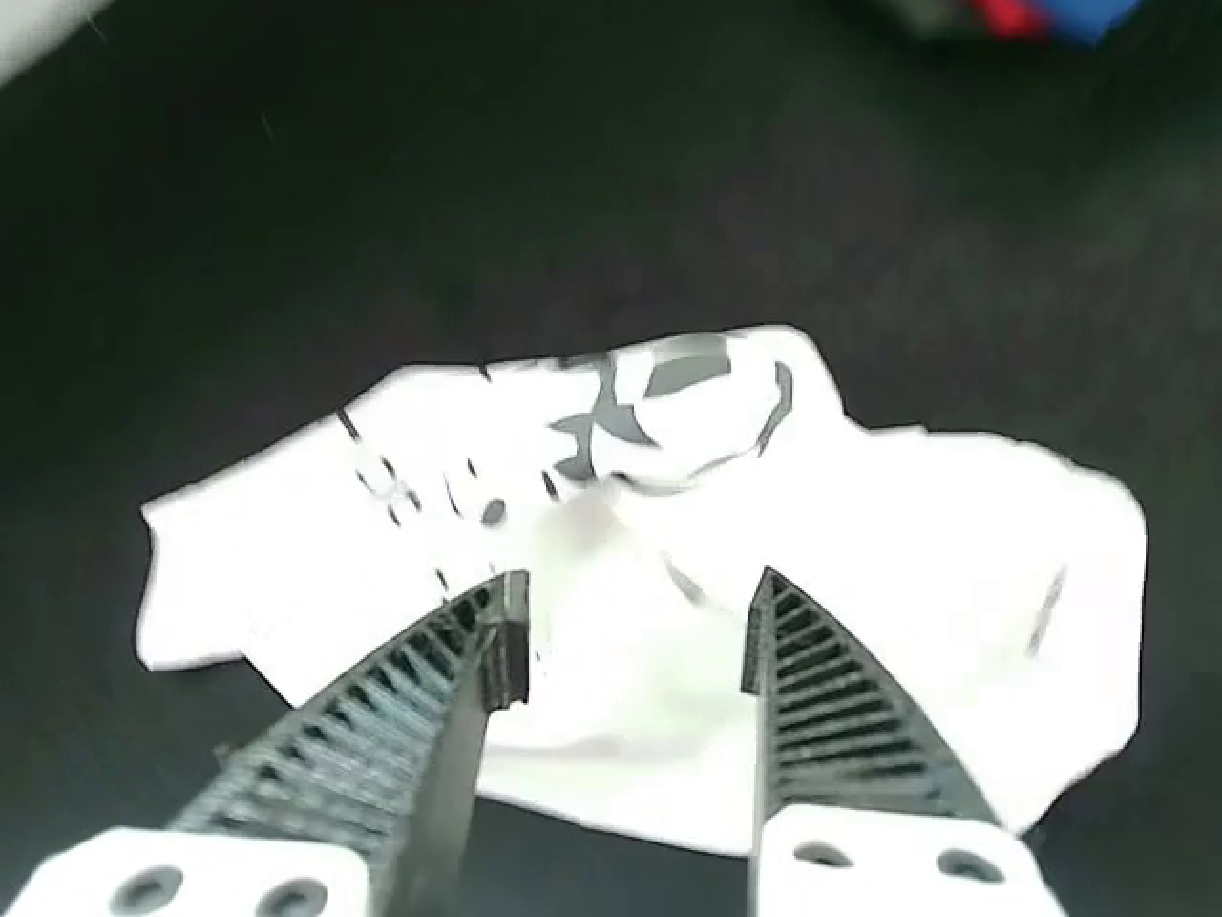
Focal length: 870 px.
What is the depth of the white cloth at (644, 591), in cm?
28.2
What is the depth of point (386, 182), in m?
0.354
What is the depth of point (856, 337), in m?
0.295
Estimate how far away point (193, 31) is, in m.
0.399
